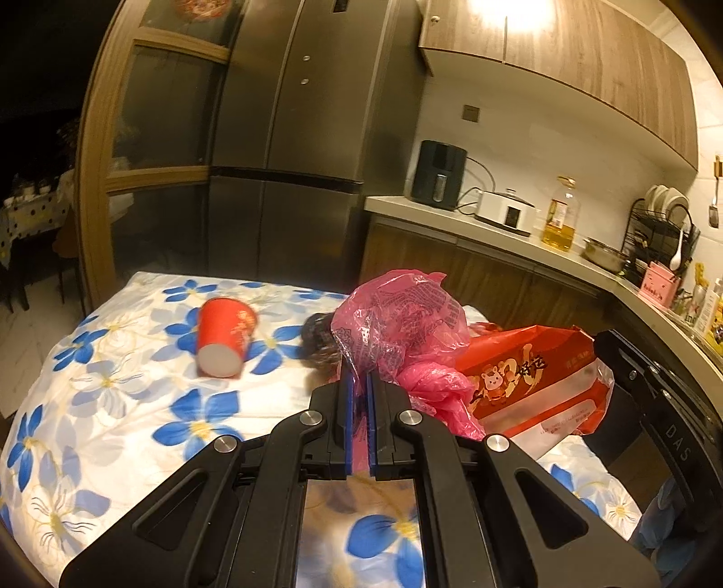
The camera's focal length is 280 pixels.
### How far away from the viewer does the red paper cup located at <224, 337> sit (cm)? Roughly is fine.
I'd estimate 26 cm.

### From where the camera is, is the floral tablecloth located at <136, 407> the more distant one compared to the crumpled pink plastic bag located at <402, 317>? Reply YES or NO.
YES.

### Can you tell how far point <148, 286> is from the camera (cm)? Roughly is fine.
I'd estimate 42 cm.

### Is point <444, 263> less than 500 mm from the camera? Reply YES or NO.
NO.

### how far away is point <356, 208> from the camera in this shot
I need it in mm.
Roughly 897 mm from the viewpoint.

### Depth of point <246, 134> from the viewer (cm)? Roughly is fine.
The depth is 89 cm.

